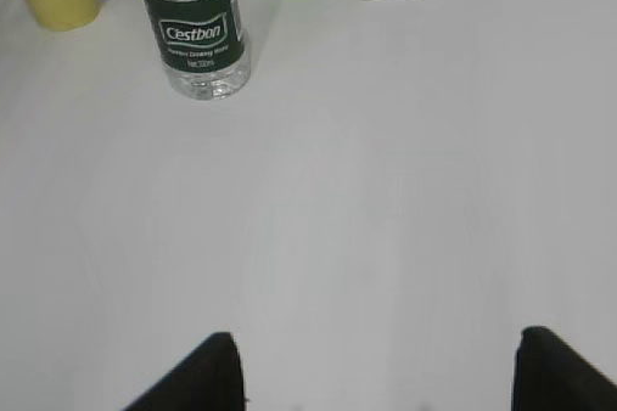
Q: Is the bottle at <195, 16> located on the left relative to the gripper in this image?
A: Yes.
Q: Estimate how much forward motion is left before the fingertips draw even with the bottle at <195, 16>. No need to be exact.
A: 30cm.
